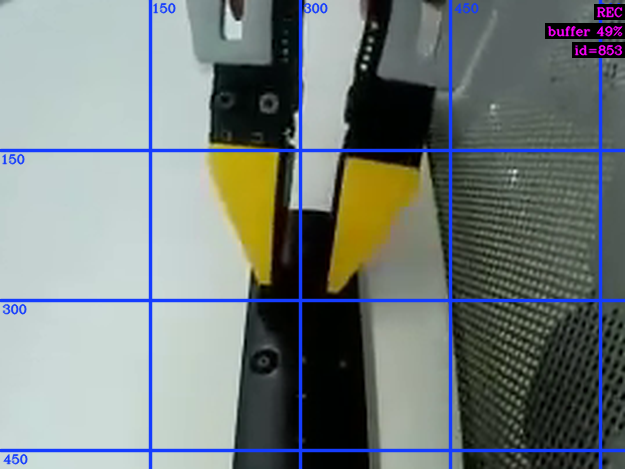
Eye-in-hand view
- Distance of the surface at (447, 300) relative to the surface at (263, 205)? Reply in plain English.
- Roughly 8.3 centimeters in a straight line.
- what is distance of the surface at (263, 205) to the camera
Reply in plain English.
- It's roughly 14.4 centimeters from the lens.
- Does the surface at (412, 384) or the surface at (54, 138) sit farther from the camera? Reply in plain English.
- The surface at (54, 138), I'd say.
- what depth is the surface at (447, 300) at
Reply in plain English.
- Around 18.2 centimeters.
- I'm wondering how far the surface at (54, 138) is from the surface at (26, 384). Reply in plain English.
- I'd say 15.1 centimeters.
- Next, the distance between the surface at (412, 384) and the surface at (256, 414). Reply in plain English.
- About 5.4 centimeters apart.
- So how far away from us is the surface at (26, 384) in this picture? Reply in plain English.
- Maybe 14.3 centimeters.
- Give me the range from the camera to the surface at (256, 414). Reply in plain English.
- I'd say 13.3 centimeters.
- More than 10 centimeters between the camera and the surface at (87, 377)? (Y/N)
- Y
